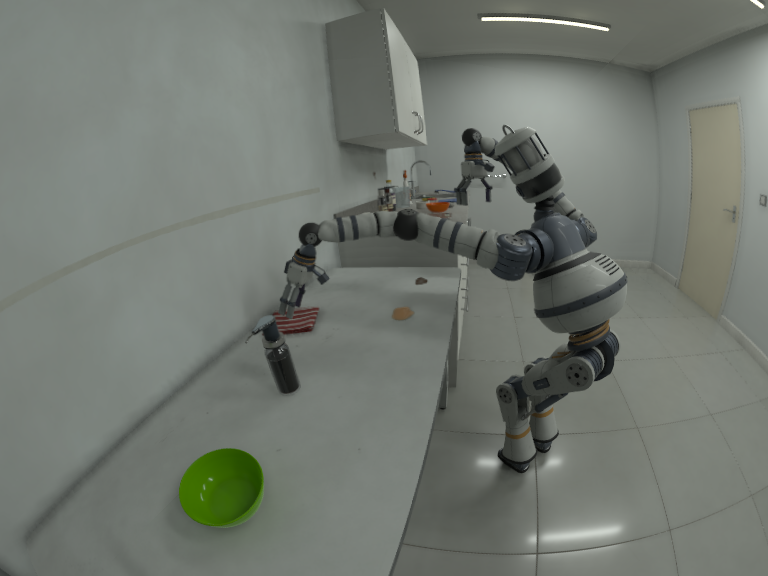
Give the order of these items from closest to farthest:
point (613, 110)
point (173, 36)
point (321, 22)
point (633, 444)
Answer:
1. point (173, 36)
2. point (633, 444)
3. point (321, 22)
4. point (613, 110)

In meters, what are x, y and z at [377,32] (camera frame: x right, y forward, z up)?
(-0.032, 1.067, 1.269)

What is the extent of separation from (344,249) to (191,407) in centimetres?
104.9

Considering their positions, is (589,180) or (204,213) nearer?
(204,213)

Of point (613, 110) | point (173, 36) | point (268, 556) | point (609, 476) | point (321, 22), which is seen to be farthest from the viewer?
point (613, 110)

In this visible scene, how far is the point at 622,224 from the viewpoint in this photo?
8.948ft

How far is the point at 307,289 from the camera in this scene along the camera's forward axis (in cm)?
113.4

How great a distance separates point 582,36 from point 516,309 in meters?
2.826

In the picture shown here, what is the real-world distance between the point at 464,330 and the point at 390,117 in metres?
1.550

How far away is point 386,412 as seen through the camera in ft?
1.640

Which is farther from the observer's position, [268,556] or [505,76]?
[505,76]

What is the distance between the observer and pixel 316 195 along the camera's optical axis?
1219 mm

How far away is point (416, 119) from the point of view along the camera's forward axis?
1.672m

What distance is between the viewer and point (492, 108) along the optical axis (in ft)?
8.998

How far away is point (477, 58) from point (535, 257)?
324.5 cm

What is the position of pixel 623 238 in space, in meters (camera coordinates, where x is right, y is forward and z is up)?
(3.005, 2.782, 0.621)

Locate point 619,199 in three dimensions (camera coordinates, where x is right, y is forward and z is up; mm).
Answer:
(2854, 2634, 1072)

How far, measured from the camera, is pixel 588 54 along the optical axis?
195.2cm

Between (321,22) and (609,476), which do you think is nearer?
(609,476)

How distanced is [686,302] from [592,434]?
2324 millimetres

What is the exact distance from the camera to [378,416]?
1.615ft

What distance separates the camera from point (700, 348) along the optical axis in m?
1.262

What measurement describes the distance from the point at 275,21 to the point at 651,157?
4038mm
